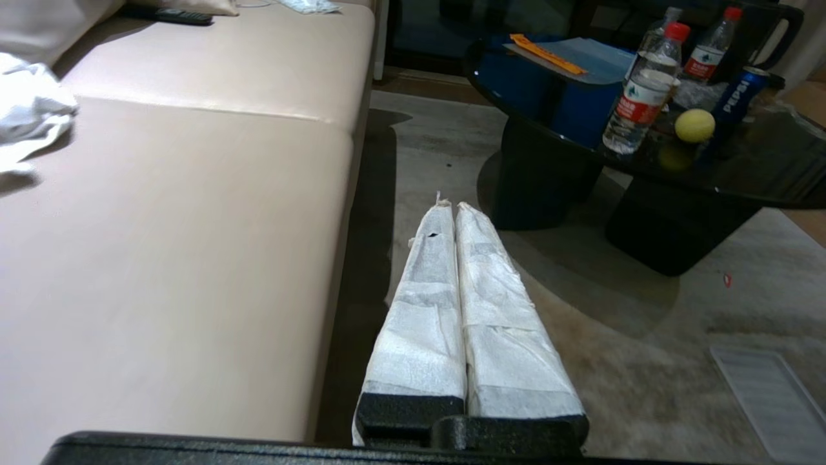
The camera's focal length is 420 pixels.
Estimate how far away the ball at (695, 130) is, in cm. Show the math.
Real size ≈ 6.8 cm
Endpoints: (695, 108), (695, 143)
Size in the image = 143 - 108 = 35 px
Depth = focal length · real size / size in the image = 420 · 6.8 / 35 = 81.6 cm
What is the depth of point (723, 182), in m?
0.732
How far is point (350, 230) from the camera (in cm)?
115.2
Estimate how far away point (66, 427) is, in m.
0.280
